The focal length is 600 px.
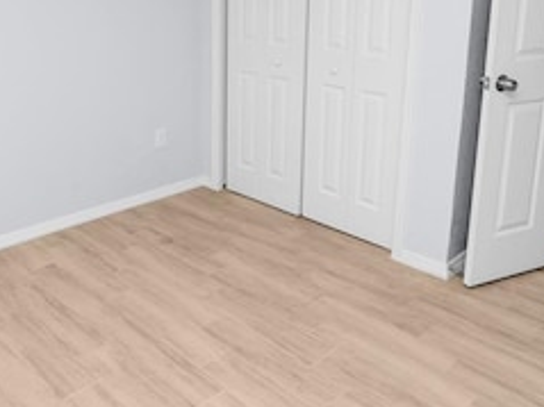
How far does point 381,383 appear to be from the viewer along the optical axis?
2.35 m

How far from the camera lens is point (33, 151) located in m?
3.10

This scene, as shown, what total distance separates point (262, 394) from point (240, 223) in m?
1.44

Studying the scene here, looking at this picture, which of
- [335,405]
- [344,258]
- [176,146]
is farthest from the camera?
[176,146]

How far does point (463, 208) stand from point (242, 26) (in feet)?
5.36

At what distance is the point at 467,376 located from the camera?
7.89 ft

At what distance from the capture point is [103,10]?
314cm

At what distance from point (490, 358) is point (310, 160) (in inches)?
57.3

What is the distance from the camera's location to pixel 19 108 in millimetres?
2966

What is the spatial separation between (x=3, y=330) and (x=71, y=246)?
76cm

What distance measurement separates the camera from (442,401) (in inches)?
89.7

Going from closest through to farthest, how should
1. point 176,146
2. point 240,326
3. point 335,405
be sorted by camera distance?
point 335,405 → point 240,326 → point 176,146

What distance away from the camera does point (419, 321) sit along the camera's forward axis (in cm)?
272

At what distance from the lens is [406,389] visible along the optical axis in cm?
232

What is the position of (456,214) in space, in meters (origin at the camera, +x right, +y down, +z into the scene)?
(0.85, 0.02, 3.00)

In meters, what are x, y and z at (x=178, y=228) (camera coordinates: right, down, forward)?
(-0.54, 0.12, 3.47)

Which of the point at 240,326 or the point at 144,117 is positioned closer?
the point at 240,326

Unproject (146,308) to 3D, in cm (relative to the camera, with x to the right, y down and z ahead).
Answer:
(-56, 44, 271)

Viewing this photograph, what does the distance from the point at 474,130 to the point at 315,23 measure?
1.01 meters

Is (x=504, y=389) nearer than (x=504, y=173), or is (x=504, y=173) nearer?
(x=504, y=389)

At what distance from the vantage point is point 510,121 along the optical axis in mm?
2774

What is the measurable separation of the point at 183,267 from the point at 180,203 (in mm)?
828
